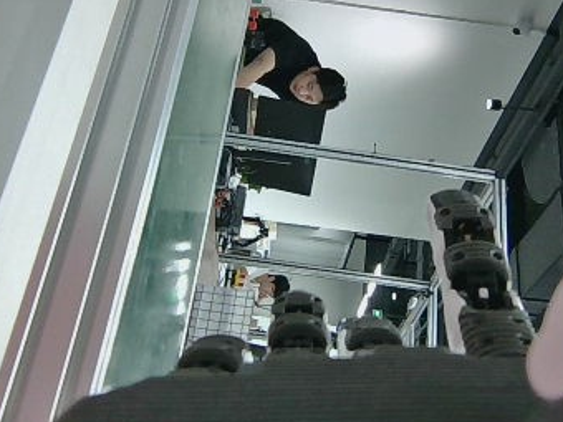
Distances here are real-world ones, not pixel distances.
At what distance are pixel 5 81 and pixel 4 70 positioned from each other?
1.2 centimetres

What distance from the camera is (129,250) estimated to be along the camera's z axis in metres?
0.371

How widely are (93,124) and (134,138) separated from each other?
21mm

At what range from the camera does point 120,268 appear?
0.364m

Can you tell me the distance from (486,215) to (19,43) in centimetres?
56.0

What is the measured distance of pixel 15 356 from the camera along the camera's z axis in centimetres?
33.5

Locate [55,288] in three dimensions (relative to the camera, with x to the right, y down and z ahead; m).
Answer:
(-0.100, 0.034, 0.351)

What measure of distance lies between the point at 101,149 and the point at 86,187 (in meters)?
0.022

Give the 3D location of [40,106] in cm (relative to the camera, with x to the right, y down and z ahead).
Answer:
(-24.2, -10.6, 78.3)

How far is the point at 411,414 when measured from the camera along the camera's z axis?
0.398ft

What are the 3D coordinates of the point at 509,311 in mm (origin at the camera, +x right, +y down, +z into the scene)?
(66, 29, 222)

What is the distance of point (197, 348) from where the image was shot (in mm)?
201

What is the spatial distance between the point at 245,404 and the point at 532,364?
0.148 feet

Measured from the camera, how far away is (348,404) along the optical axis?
0.124 m

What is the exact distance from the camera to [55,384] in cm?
33.1

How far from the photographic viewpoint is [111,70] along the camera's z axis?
1.338 feet

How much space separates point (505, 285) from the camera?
233mm
